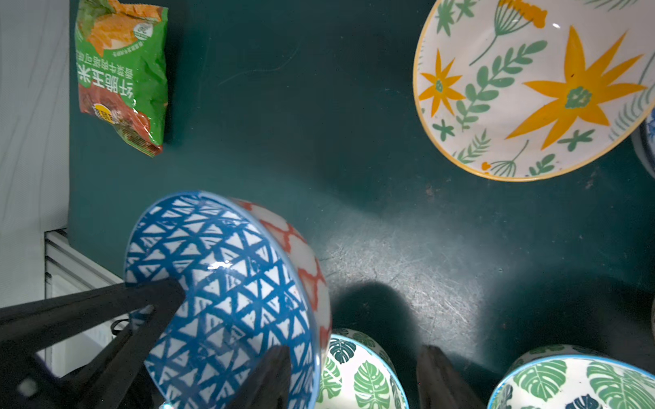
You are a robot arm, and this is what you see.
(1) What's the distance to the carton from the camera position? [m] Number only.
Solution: not in the image
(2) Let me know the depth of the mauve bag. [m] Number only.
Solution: not in this picture
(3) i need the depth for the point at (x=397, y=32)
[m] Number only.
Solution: 0.234
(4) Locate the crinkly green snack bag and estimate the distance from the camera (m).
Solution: (x=122, y=67), 0.301m
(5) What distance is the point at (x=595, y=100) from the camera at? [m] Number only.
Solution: 0.153
